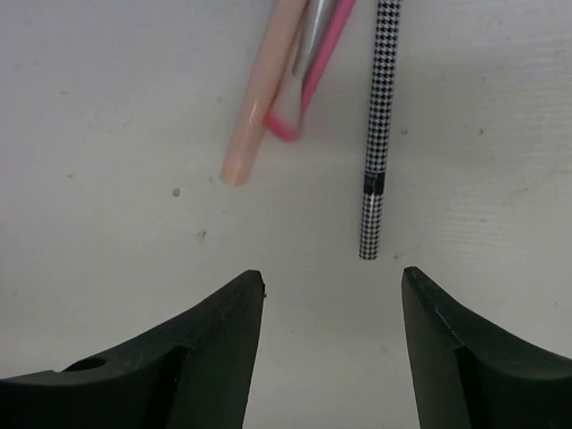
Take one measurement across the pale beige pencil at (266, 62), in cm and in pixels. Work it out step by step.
Actual size: about 1.3 cm
Endpoints: (256, 59), (284, 68)
Apparent size = sqrt((284 - 256)^2 + (68 - 59)^2) = 29 px
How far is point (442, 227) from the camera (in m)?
0.208
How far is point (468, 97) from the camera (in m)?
0.182
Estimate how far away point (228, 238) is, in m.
0.242
